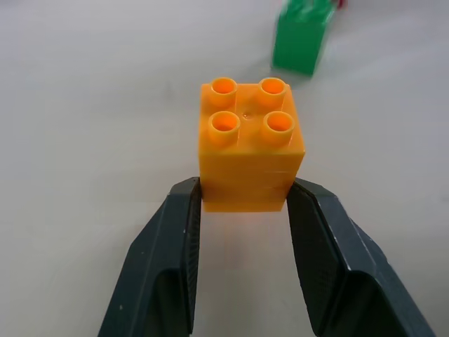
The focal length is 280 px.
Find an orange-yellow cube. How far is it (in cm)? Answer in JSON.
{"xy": [251, 144], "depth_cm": 8.6}
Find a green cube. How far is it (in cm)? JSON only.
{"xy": [302, 38], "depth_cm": 18.2}
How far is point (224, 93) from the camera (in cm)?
9.8
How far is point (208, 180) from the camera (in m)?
0.095
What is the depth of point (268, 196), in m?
0.099
